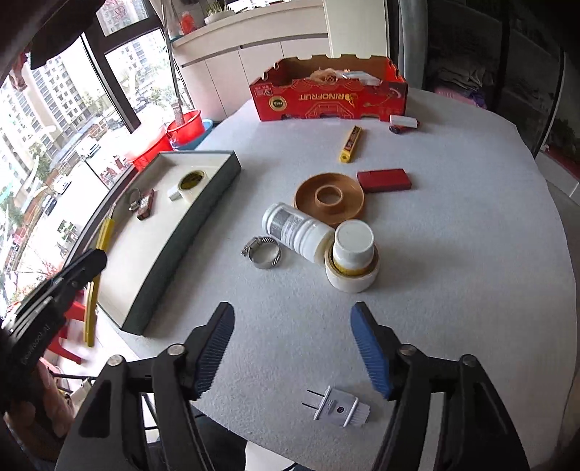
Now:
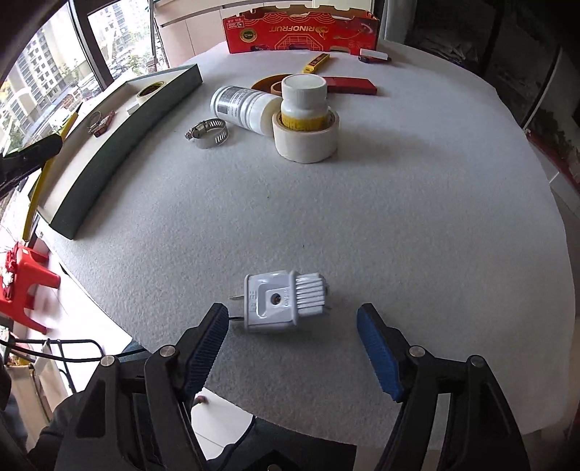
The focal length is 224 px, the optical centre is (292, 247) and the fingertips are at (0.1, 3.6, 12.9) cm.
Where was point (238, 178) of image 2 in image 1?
[298, 306]
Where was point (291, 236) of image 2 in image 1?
[342, 361]
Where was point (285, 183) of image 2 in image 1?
[336, 313]
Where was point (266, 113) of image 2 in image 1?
[319, 250]
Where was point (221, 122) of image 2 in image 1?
[273, 240]
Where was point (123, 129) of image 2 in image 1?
[176, 234]
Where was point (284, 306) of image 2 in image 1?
[343, 416]
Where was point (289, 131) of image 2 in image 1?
[340, 274]
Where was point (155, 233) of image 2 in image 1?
[231, 351]
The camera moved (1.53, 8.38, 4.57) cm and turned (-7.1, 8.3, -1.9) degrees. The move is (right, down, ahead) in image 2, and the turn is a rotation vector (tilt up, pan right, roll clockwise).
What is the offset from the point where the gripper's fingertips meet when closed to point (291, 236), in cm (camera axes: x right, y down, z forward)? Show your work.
Match in image 1: (342, 361)
Lens distortion: too large to triangulate
Depth ~ 14.3 cm
Right of the camera = (x - centre x) * depth / focal length = (291 - 292) * 14.3 / 224 = -0.1 cm
Down from the camera = (y - centre y) * depth / focal length = (236 - 247) * 14.3 / 224 = -0.7 cm
From the fingertips = (right, down, depth) - fingertips = (-0.1, -0.7, 14.3) - (0.1, 3.6, 12.9) = (-0.2, -4.3, 1.4) cm
Between the fingers? no
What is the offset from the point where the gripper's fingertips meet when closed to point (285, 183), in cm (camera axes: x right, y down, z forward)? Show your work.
Match in image 1: (336, 313)
Lens distortion: small
With the camera's turn undone = (336, 313) rotated by (7.1, -8.3, 1.9) degrees = (301, 284)
Parallax in y = 284 - 183 = 101 px
Pixels from centre = 284 - 247 = 37 px
Depth = (focal length * move down - pixels from centre * move ahead) / parallax = (224 * 8.38 - 37 * 4.57) / 101 = (1877.12 - 169.09) / 101 = 1708.03 / 101 = 16.9 cm
Right of the camera ~ -0.6 cm
Down from the camera ~ -5.0 cm
From the fingertips = (right, down, depth) - fingertips = (-0.6, -5.0, 16.9) - (0.1, 3.6, 12.9) = (-0.7, -8.6, 4.0) cm
Between the fingers? no
